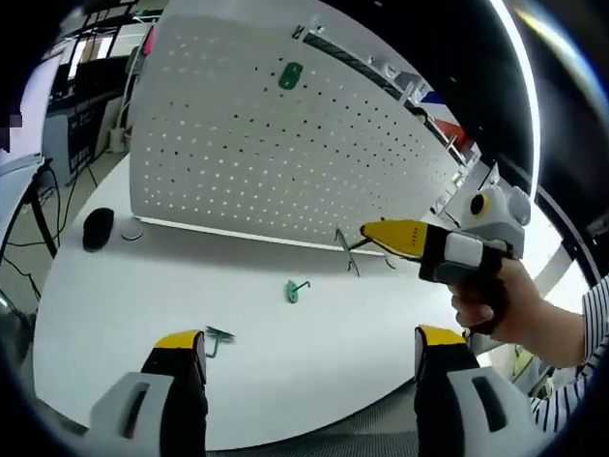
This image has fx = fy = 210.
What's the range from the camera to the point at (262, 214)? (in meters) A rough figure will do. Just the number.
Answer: 0.39
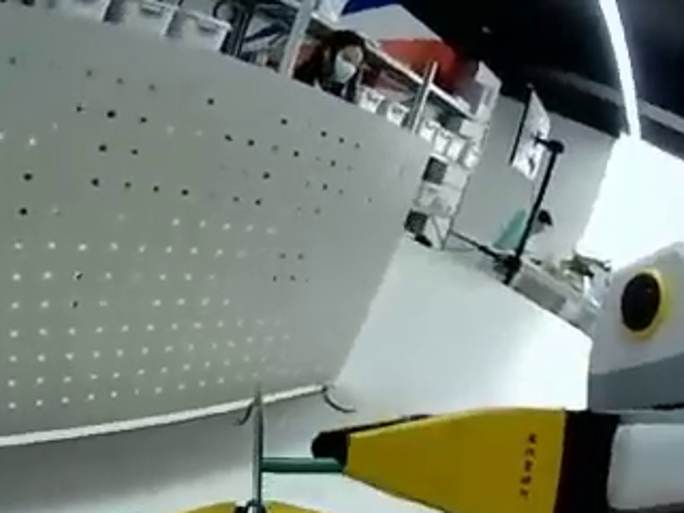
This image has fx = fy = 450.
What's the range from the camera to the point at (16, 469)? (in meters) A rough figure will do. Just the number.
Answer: 0.29
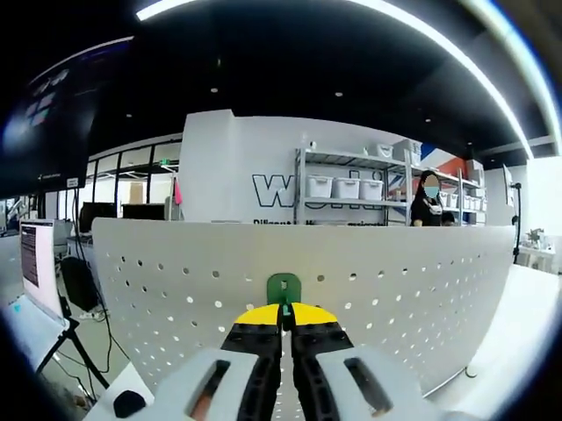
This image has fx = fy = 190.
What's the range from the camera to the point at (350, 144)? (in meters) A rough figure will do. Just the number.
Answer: 2.64
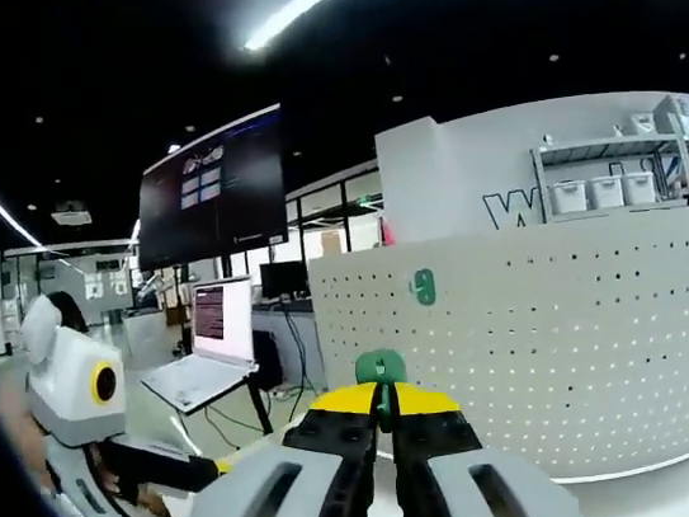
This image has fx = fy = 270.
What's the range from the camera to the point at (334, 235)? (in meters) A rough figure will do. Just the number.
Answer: 4.36
